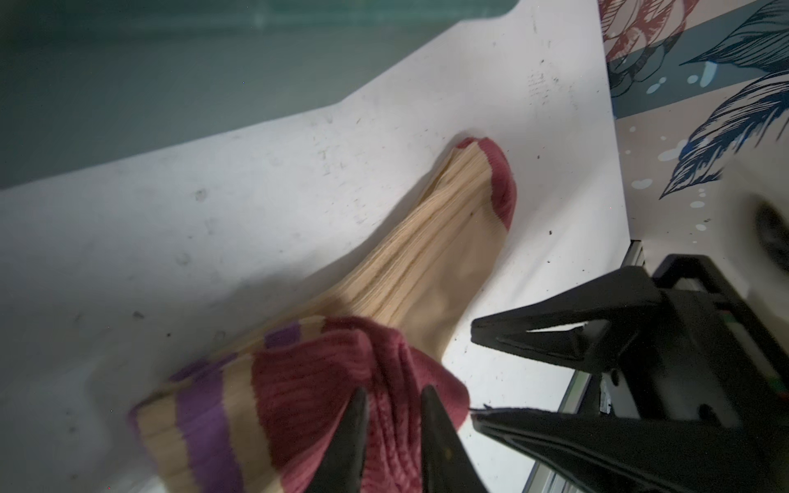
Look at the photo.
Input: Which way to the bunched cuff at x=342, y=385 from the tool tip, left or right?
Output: left
